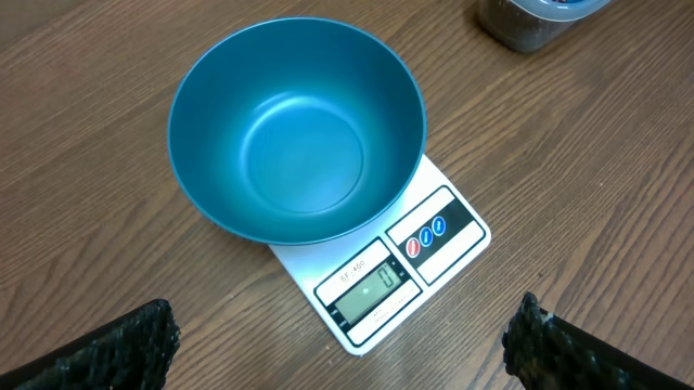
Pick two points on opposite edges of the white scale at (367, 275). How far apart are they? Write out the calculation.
True span ≈ 15.2 cm
Edges: (312, 304), (460, 192)
Span in pixels = √((460 - 312)² + (304 - 192)²) = 186 px
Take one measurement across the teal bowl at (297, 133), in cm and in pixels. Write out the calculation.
True span ≈ 16.5 cm
Edges: (167, 131), (425, 131)
Span in pixels = 425 - 167 = 258 px
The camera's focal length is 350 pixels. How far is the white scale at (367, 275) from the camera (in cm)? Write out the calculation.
Depth = focal length × true span / span in pixels = 350 × 15.2 / 186 = 28.6 cm
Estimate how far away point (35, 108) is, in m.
0.345
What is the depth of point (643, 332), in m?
0.282
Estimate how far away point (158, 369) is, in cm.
8.8
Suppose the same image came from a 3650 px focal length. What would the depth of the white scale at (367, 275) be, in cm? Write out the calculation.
Depth = focal length × true span / span in pixels = 3650 × 15.2 / 186 = 298.3 cm
